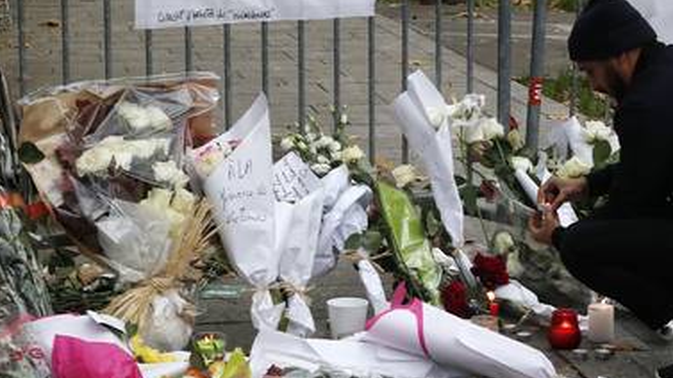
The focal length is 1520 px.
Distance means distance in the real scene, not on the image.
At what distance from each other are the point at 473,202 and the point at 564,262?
839 millimetres

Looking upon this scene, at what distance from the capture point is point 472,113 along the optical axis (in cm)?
579

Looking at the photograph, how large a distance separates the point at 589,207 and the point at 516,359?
1.30m

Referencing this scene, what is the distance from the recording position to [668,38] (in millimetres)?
6140

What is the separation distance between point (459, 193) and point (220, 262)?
101 centimetres

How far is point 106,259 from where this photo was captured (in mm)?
5154

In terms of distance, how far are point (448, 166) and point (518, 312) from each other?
0.60 meters

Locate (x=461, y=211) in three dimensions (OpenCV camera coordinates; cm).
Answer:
(47, 8, 567)

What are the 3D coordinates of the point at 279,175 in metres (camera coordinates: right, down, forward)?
(-0.22, -0.05, 5.77)

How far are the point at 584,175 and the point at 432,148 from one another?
0.56 meters

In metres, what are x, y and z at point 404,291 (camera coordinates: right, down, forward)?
(0.24, 0.36, 5.28)

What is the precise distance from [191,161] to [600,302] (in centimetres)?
156

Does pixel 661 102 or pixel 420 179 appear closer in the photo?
pixel 661 102

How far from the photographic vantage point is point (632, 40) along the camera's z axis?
4824mm

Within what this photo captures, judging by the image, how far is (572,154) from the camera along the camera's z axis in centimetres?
602

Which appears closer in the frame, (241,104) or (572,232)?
(572,232)

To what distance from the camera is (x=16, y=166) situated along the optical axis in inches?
227

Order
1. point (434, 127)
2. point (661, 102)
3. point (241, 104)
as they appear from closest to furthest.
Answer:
point (661, 102) → point (434, 127) → point (241, 104)

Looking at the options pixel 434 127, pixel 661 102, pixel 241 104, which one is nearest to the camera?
pixel 661 102

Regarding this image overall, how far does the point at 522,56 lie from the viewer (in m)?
12.4

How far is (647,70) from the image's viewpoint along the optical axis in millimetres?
4847

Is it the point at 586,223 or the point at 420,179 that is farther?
the point at 420,179

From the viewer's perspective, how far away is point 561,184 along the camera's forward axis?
534 centimetres
